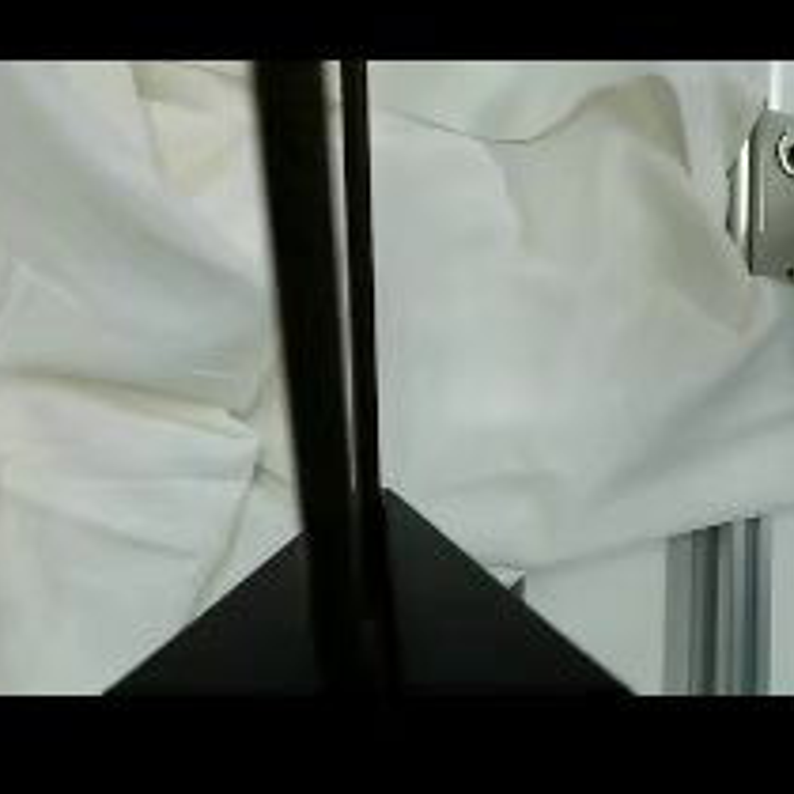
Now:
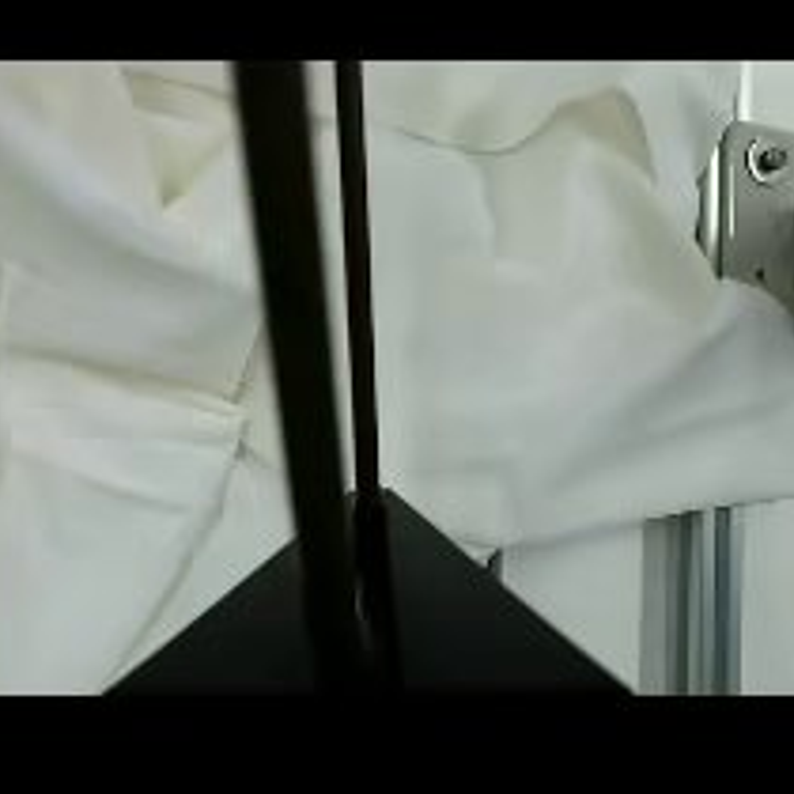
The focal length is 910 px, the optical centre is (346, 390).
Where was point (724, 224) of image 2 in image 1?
[754, 219]
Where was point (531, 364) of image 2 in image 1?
[564, 373]
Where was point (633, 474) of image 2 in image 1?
[670, 488]
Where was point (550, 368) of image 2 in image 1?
[584, 377]
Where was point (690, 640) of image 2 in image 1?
[720, 656]
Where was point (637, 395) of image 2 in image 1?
[675, 404]
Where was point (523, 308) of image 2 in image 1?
[554, 312]
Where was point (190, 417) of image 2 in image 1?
[201, 439]
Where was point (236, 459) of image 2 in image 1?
[250, 488]
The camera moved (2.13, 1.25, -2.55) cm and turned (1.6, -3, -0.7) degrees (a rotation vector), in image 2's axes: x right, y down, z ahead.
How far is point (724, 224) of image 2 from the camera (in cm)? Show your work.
Same point in image 1: (754, 219)
Lens distortion: small
Corrected for the turn = (754, 219) rotated by (-1.6, 3, 0.7) degrees = (812, 247)
Parallax in x = 812 − 724 = 88 px
Pixels from centre = 812 − 346 = 466 px
Depth = (focal length × move right − pixels from centre × move ahead) ÷ parallax = (910 × 2.13 − 466 × (-2.55)) ÷ 88 = (1938.3 − (-1188.3)) ÷ 88 = 3126.6 ÷ 88 = 35.5 cm
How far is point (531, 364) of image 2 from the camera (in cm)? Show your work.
Same point in image 1: (564, 373)
Lens distortion: small
Corrected for the turn = (564, 373) rotated by (-1.6, 3, 0.7) degrees = (615, 401)
Parallax in x = 615 − 531 = 84 px
Pixels from centre = 615 − 346 = 269 px
Depth = (focal length × move right − pixels from centre × move ahead) ÷ parallax = (910 × 2.13 − 269 × (-2.55)) ÷ 84 = (1938.3 − (-685.95)) ÷ 84 = 2624.25 ÷ 84 = 31.2 cm
